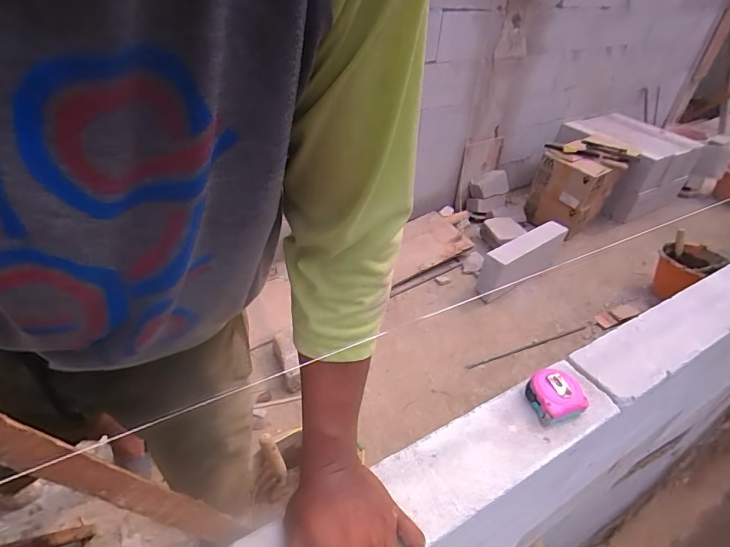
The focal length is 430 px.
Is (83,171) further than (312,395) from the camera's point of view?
No

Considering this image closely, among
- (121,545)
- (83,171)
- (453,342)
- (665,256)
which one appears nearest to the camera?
(83,171)

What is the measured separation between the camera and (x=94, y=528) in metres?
1.142

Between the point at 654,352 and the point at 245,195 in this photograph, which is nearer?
the point at 245,195

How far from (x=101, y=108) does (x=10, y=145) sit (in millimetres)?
47

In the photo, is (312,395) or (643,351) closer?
(312,395)

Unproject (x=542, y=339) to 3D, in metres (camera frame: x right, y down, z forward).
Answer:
(0.788, 0.292, 1.915)

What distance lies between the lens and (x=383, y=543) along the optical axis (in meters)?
0.403

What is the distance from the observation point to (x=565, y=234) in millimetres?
2331

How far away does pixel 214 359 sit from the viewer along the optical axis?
0.574m

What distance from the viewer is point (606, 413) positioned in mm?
579

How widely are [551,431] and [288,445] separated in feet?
2.692

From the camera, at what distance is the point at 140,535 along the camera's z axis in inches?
44.83

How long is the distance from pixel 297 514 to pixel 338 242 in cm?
26.9

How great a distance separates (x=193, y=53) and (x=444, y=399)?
1560 millimetres

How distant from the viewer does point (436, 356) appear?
1.760 m

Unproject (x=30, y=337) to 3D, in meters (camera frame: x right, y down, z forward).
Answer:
(-0.251, 0.048, 0.322)

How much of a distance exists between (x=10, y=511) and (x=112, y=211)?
1408 millimetres

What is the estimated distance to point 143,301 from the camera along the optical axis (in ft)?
1.039

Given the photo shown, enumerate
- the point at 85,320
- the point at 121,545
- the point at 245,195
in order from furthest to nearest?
1. the point at 121,545
2. the point at 85,320
3. the point at 245,195

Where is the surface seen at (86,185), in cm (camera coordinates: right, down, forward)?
(-14.5, -4.6, 22.3)

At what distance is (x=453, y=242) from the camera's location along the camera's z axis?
2293mm

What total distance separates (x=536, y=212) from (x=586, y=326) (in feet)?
2.742
